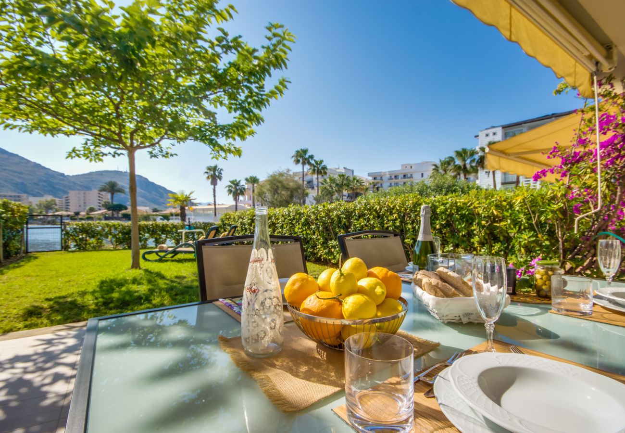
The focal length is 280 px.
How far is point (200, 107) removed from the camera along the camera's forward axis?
4.18 m

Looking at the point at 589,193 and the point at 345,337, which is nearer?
the point at 345,337

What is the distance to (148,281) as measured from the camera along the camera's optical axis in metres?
5.03

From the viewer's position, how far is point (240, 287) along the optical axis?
151 centimetres

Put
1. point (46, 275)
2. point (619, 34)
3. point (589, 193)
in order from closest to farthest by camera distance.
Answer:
point (619, 34) → point (589, 193) → point (46, 275)

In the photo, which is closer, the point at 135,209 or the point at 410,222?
the point at 410,222

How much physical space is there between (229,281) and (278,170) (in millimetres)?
31923

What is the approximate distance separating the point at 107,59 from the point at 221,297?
3.21m

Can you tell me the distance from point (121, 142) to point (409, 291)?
5880 millimetres

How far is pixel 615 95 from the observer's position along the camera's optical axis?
8.02ft

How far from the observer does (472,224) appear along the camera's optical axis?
3545 millimetres

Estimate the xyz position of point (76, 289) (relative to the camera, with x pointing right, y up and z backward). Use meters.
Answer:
(-3.92, -1.21, -4.68)

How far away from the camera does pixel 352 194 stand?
37.8 meters

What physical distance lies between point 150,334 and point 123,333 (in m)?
0.09

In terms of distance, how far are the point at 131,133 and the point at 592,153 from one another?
6.57 metres

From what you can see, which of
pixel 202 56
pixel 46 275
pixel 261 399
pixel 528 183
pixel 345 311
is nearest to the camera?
pixel 261 399

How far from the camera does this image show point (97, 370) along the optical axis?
0.66 meters

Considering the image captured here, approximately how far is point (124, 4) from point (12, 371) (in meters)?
3.54

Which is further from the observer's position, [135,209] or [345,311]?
[135,209]

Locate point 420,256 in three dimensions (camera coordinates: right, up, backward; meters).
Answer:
(0.60, -0.22, -1.56)

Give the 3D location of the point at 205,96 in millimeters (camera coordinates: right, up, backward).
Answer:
(-1693, 1882, -4441)

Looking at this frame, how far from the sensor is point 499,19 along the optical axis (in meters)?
1.89

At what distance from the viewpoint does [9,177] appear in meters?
77.1
